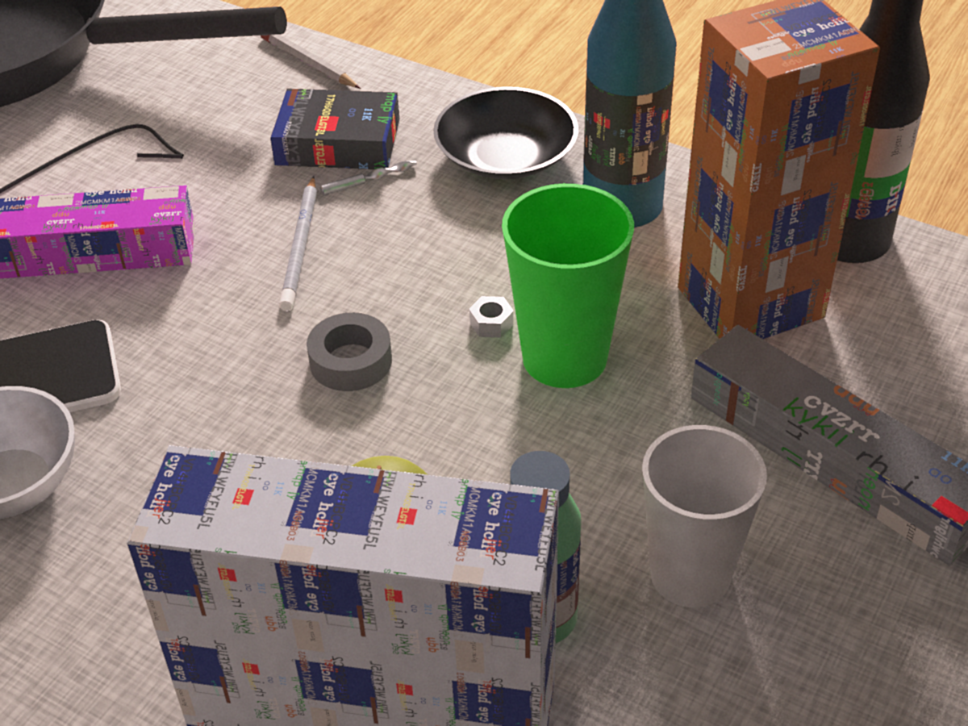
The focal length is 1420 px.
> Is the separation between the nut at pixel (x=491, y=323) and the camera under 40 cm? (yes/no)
No.
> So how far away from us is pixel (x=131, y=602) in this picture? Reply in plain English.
Roughly 80.9 cm from the viewpoint.
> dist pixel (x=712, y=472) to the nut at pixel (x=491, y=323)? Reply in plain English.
About 21.8 cm apart.
